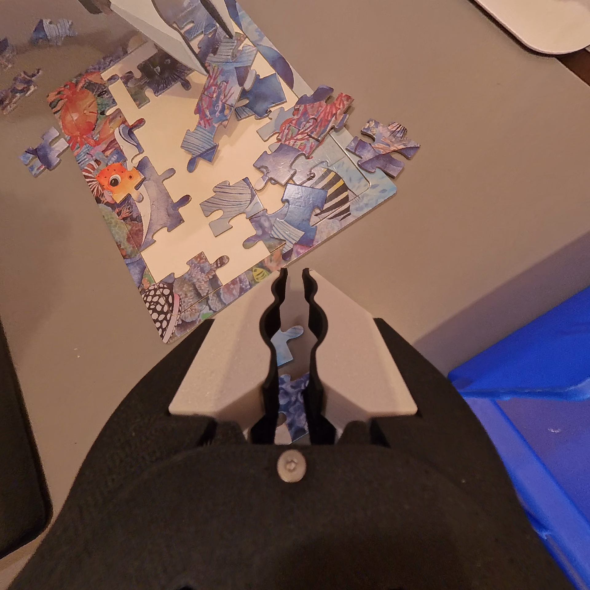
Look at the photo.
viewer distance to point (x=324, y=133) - 205 mm
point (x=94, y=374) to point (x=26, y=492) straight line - 87 mm
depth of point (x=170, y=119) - 233 mm
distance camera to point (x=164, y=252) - 208 mm
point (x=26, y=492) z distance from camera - 178 mm
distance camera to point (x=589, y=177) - 170 mm
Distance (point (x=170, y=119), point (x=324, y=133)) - 148 mm
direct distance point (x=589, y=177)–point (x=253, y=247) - 242 mm
